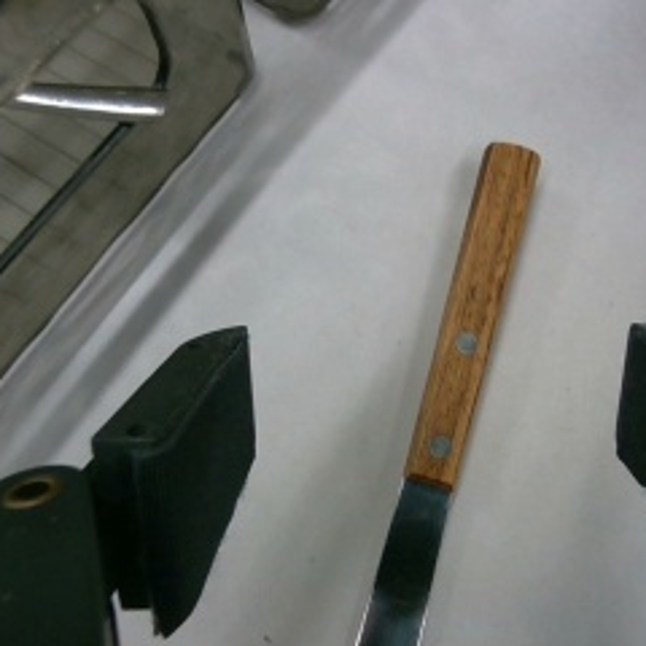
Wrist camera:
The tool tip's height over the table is 5 centimetres.
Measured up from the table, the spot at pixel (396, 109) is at 0 centimetres.
